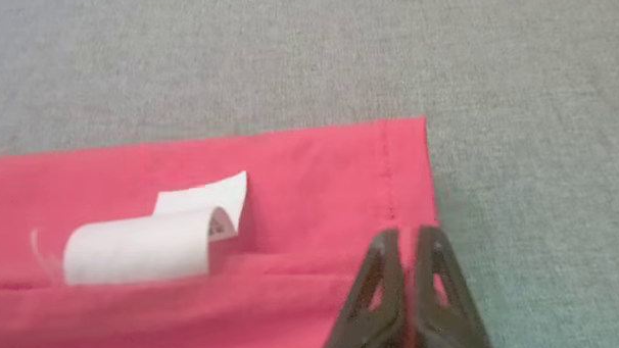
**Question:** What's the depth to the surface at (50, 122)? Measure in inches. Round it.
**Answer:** I'd estimate 8 inches.

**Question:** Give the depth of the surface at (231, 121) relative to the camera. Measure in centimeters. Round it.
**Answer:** 19 centimeters, roughly.

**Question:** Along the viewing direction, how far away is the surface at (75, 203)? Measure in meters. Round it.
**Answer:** I'd say 0.15 meters.

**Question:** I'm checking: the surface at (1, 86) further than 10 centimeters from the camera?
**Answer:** yes

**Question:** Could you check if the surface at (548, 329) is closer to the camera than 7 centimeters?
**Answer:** no

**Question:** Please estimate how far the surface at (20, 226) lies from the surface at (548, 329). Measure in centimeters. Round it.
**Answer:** approx 15 centimeters

